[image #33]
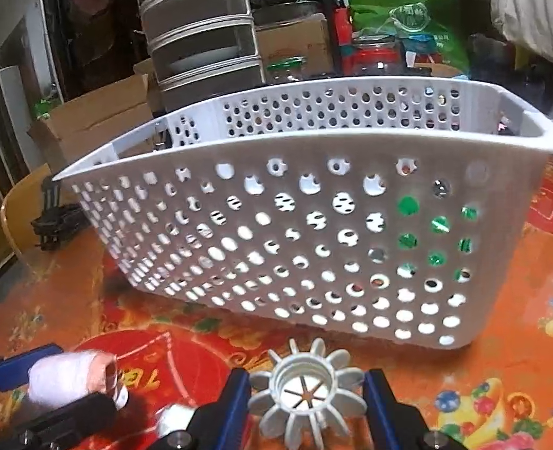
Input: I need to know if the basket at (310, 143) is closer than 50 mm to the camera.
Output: No
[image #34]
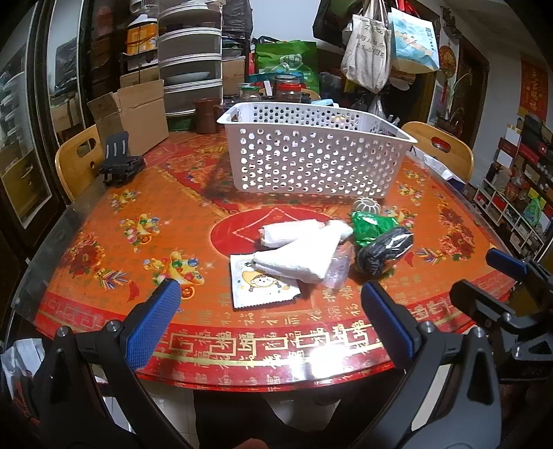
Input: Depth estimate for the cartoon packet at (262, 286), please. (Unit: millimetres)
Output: 201
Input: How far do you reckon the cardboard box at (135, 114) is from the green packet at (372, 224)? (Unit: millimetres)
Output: 572
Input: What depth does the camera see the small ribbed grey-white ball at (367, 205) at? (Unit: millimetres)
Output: 274
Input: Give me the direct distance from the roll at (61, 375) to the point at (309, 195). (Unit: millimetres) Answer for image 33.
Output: 148
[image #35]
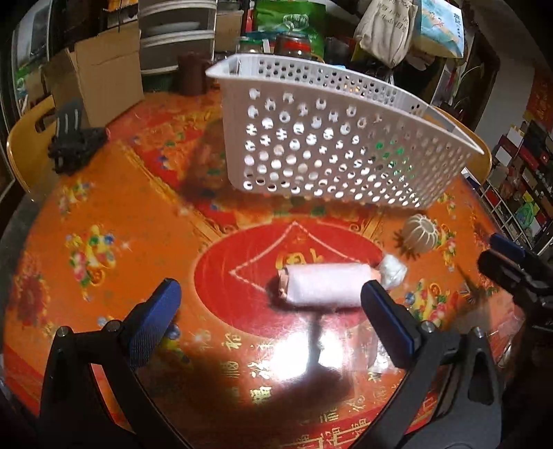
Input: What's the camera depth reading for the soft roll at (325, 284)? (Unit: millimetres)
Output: 134
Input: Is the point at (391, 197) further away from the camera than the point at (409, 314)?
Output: Yes
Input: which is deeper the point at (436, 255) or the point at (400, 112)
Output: point at (436, 255)
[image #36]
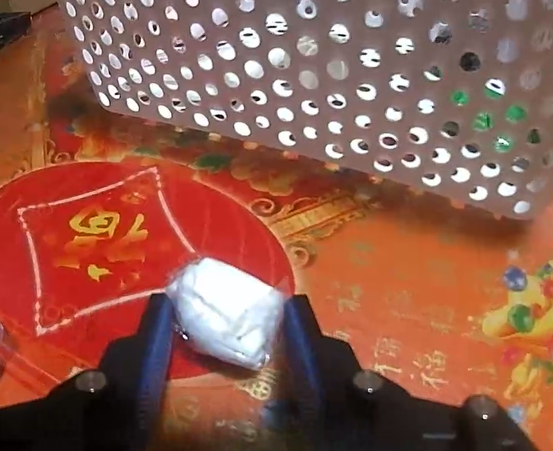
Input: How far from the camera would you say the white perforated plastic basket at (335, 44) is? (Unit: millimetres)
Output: 127
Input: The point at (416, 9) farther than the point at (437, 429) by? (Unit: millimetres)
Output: 32
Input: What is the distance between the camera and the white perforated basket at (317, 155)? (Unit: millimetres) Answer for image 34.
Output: 277
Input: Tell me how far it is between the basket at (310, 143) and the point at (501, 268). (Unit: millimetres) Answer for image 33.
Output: 91
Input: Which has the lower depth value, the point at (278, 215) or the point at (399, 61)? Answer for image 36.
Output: point at (399, 61)
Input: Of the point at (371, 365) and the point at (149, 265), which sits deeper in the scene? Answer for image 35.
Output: point at (149, 265)
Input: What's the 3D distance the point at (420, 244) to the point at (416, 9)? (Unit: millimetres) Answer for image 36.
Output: 100
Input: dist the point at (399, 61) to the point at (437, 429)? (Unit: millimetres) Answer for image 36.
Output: 112
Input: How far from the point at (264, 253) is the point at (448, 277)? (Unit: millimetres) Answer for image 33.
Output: 81
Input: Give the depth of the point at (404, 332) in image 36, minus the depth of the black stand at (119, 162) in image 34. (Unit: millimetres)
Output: -217
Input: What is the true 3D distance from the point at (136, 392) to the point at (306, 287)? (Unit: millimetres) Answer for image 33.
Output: 131
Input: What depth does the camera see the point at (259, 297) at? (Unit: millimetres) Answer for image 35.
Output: 153
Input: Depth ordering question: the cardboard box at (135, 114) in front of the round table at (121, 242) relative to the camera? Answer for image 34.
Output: No
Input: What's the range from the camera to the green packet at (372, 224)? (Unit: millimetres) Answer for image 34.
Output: 252
